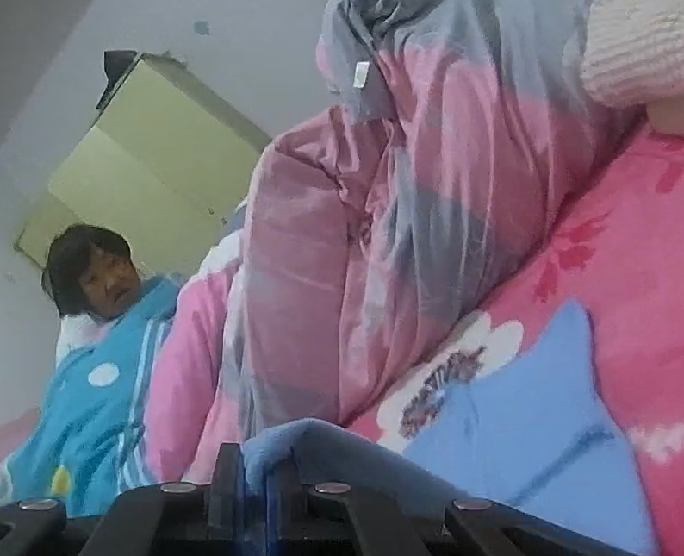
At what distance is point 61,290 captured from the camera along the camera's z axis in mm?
1368

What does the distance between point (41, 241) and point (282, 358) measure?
2.10 meters

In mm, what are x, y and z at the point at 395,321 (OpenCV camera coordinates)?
(67, 52, 792)

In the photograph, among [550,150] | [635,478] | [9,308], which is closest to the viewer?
[635,478]

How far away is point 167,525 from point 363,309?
731 millimetres

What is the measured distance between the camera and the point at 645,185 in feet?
2.01

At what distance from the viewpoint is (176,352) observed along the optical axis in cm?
101.0

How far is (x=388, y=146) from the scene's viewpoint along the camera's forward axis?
0.90 meters

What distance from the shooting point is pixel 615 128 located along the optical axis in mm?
714

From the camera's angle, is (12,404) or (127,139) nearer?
(12,404)

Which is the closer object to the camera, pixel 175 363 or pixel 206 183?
pixel 175 363

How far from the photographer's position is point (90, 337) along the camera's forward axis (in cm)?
134.3

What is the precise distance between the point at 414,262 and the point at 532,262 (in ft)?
0.46

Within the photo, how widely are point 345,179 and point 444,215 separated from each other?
20.7 cm

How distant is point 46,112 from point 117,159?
762 mm

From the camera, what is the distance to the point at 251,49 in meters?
2.77

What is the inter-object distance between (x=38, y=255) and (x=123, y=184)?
54.7 centimetres

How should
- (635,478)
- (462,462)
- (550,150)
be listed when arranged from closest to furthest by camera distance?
1. (635,478)
2. (462,462)
3. (550,150)

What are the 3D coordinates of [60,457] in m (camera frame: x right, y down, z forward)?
(-0.483, 0.312, 1.011)

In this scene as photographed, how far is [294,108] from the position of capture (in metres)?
2.81

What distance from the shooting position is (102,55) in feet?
9.14

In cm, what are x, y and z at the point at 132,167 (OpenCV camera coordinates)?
(-83.8, -45.2, 248.2)
